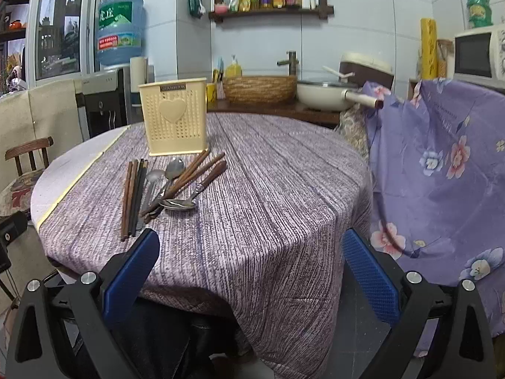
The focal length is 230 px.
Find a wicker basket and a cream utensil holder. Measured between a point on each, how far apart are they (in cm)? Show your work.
Wicker basket: pixel (248, 89), depth: about 97.9 cm
Cream utensil holder: pixel (174, 106), depth: about 42.7 cm
Gap in the image plane: about 25.9 cm
Depth gap = 97.9 - 42.7 = 55.2 cm
Straight-line distance = sqrt(gap in the image plane^2 + depth gap^2) = sqrt(25.9^2 + 55.2^2) = 61.0 cm
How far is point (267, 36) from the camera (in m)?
1.238
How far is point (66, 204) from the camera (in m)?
0.273
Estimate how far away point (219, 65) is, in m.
1.342
